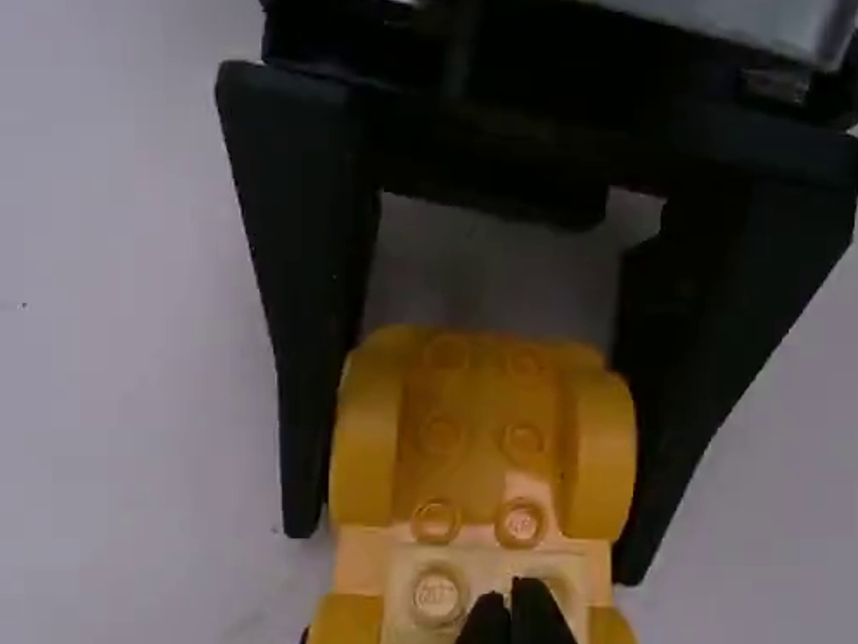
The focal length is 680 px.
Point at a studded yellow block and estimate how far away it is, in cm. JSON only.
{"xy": [485, 459], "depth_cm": 11.6}
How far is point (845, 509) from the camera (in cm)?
16.1
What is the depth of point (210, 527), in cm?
13.8
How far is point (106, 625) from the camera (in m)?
0.128
